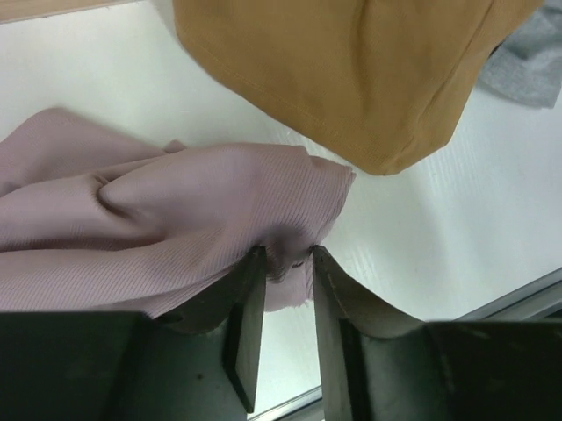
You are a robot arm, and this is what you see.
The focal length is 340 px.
Along the camera's viewing axis, the spot at <354, 296> is 9.0 cm out.
The estimated depth of the spot at <18, 259> from the camera is 15.4 cm.
Seen from the camera, the spot at <277, 164> lies at a depth of 14.0 cm.
The front-to-back separation from the spot at <129, 63> back to the spot at <486, 296> is 8.4 cm.
